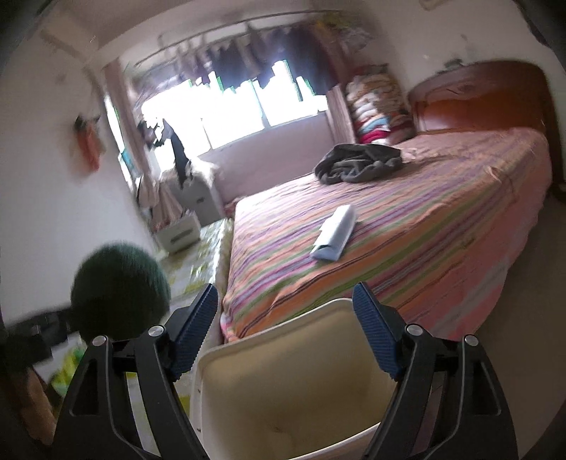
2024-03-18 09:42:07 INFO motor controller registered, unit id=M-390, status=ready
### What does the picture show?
A gripper holds its two dark fingers over a pale open container in a bedroom, with a striped bed and a bright window behind.

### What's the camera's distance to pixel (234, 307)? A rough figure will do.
14 inches

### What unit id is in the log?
The unit id is M-390.

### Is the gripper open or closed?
It is open.

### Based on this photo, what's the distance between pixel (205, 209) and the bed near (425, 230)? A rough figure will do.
84 inches

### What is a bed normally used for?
It is used for sleeping or resting.

